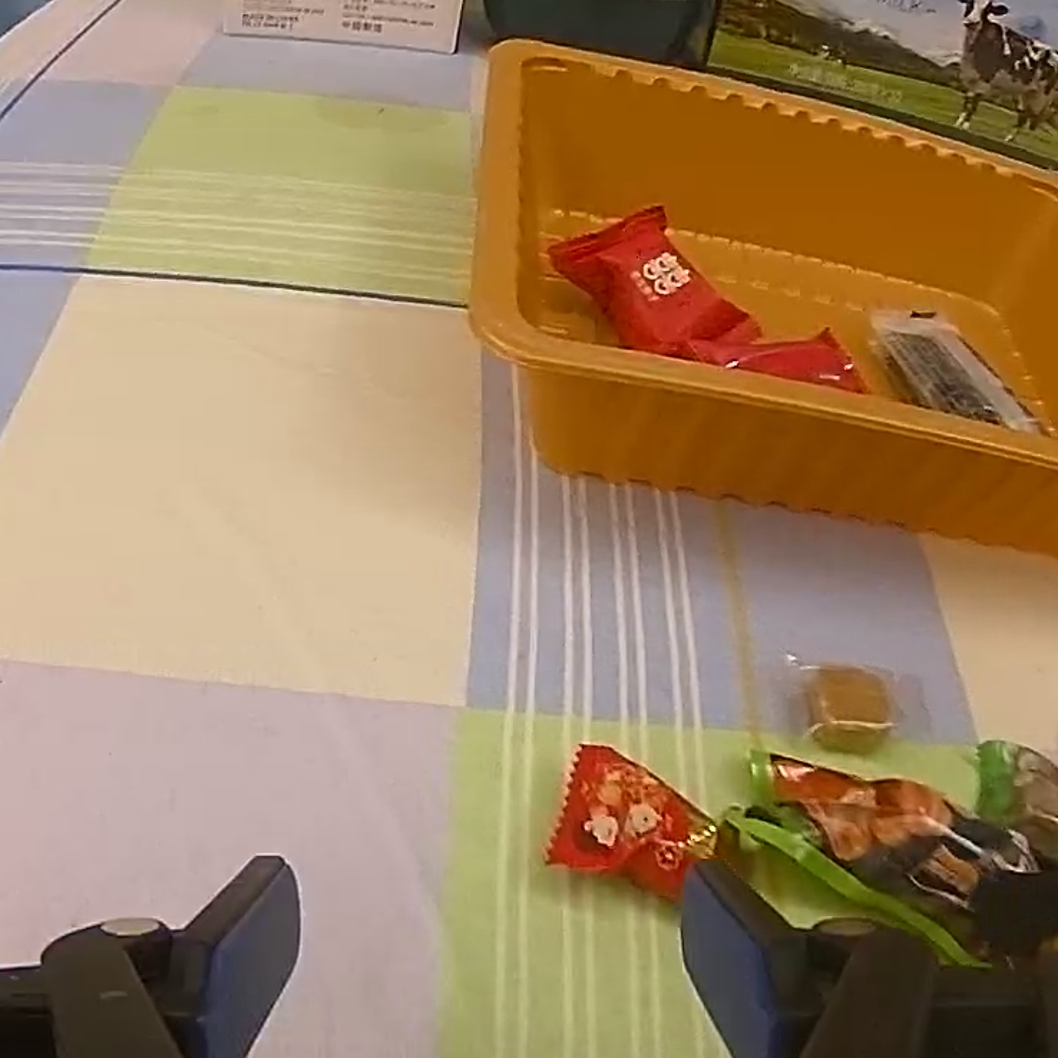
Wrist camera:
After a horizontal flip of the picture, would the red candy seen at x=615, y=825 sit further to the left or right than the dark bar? right
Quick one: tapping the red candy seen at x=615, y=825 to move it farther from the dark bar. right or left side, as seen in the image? right
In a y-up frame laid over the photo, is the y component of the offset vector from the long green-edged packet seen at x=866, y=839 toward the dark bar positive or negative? positive
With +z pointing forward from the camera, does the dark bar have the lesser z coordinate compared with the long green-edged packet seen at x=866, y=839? no
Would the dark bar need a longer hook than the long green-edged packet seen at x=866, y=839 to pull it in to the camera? yes
